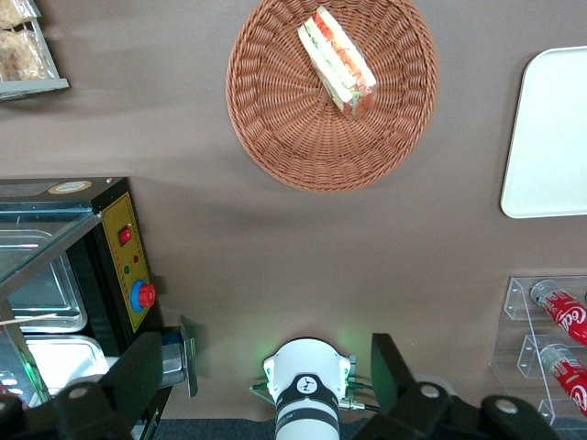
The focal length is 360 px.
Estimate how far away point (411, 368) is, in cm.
78.3
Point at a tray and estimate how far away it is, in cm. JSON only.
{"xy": [550, 137], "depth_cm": 56.3}
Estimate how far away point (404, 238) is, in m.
0.649
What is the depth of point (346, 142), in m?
0.564
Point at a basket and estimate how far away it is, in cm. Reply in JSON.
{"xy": [276, 137], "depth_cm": 56.4}
